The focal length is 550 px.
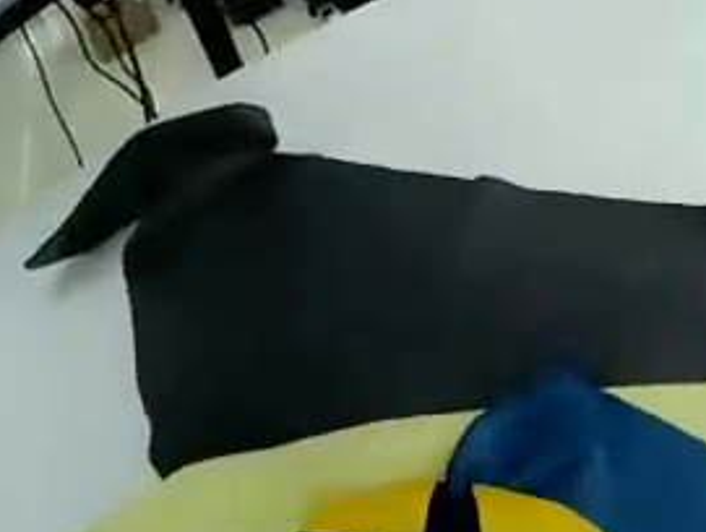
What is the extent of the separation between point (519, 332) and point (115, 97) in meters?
2.985

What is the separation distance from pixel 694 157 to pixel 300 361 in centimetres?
15.6

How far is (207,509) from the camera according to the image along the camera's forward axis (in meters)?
0.130

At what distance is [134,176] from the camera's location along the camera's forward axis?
0.771 feet

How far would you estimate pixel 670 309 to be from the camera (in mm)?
132

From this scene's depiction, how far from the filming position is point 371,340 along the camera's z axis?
160 mm

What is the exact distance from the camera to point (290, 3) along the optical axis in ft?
8.829

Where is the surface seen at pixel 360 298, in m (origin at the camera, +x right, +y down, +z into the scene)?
(0.002, 0.010, 0.171)

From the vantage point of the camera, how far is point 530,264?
0.160 metres

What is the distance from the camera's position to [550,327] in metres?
0.144

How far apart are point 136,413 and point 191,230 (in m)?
0.082

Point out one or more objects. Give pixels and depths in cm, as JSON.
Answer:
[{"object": "garment", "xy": [438, 285], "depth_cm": 16.6}]

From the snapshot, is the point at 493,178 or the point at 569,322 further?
the point at 493,178

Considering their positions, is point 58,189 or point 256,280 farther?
point 58,189

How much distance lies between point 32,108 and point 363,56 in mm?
3575

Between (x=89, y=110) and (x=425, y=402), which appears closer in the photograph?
(x=425, y=402)

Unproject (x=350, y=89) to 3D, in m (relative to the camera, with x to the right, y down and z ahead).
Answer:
(-0.003, -0.091, 0.277)

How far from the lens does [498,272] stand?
6.38 inches
